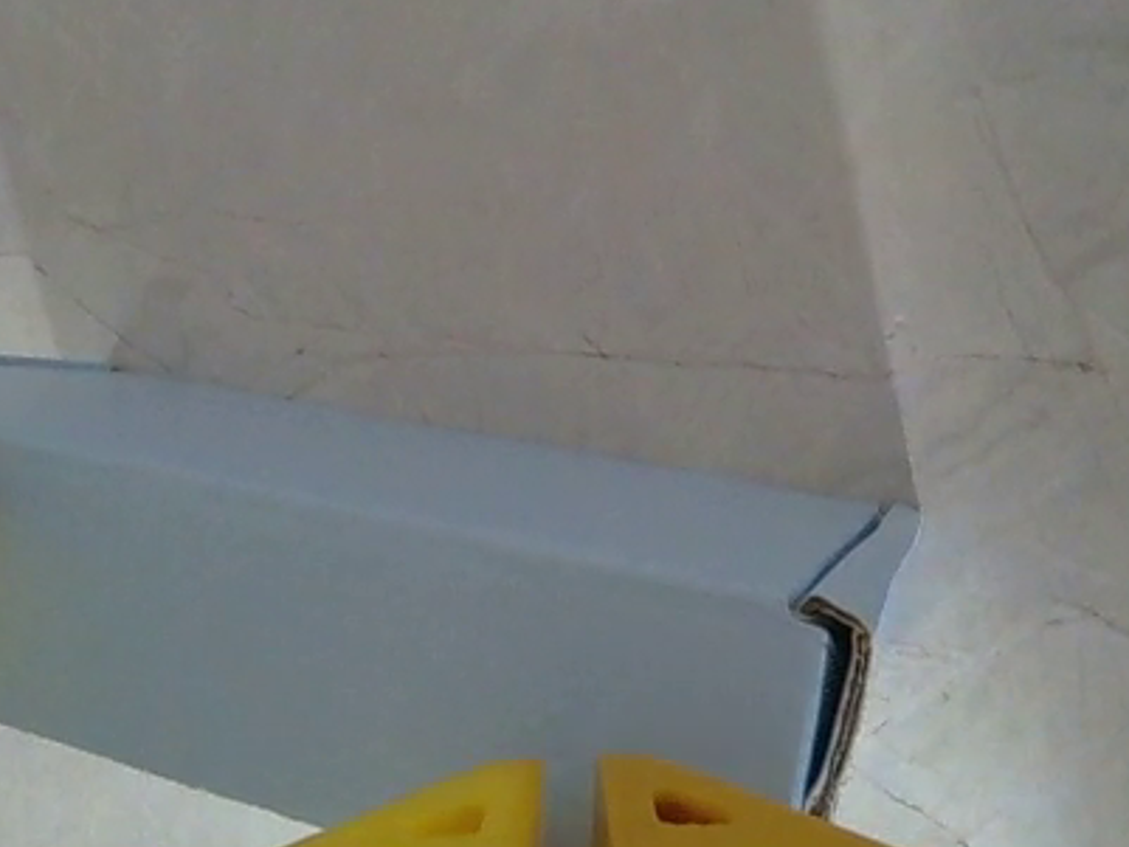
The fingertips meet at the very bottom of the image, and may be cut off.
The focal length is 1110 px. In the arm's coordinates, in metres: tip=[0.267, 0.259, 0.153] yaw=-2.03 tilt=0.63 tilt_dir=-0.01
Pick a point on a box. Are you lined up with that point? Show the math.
Box: at (395, 597)
Going straight down, the gripper lands at: (772, 640)
Gap right in the picture ≈ -0.019 m
Gap up in the picture ≈ 0.018 m
Picture right, in the arm's axes = (cos(yaw), sin(yaw)) = (cos(-2.03), sin(-2.03)) = (-0.443, -0.896)
Picture up, in the arm's axes = (-sin(yaw), cos(yaw)) = (0.896, -0.443)
Move = gap right * picture right + gap up * picture up = -0.019 * (-0.443, -0.896) + 0.018 * (0.896, -0.443) = (0.025, 0.009) m
Target = tip + move = (0.267, 0.259) + (0.025, 0.009) = (0.292, 0.268) m
Length of the move = sqrt(0.025^2 + 0.009^2) = 0.027 m
Lined up (within 0.02 m)? 0.027 >= 0.02, so no
